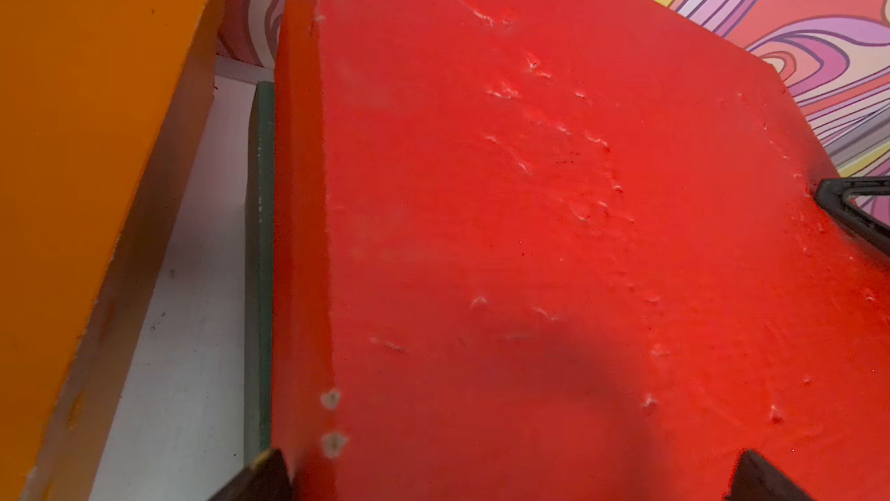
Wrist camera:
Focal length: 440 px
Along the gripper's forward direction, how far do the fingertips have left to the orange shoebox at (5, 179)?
4 inches.
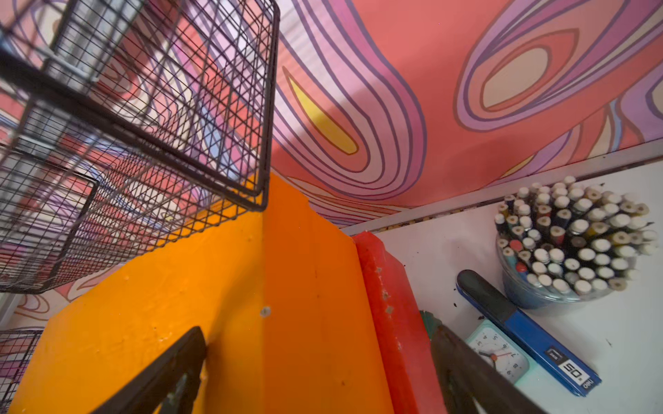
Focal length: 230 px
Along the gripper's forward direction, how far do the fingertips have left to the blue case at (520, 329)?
5 inches.
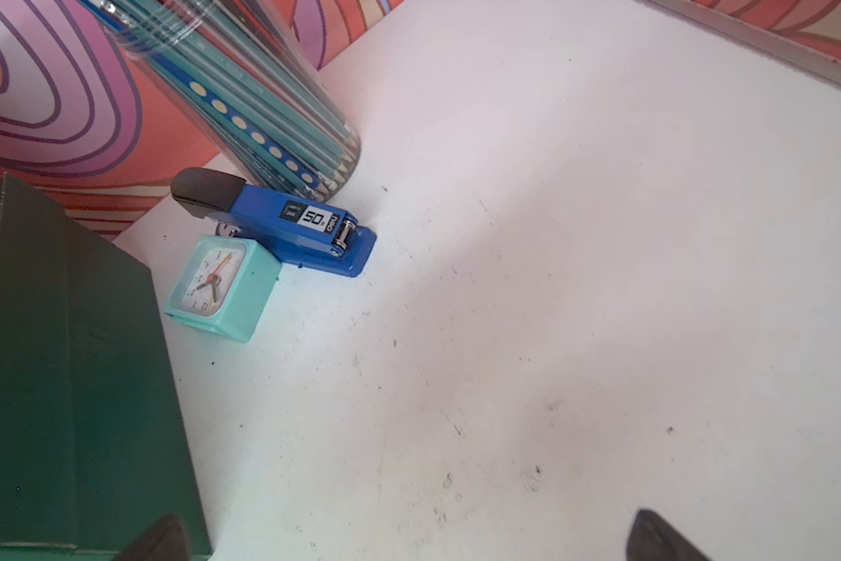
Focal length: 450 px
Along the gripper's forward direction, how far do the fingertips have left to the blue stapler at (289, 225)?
8 inches.
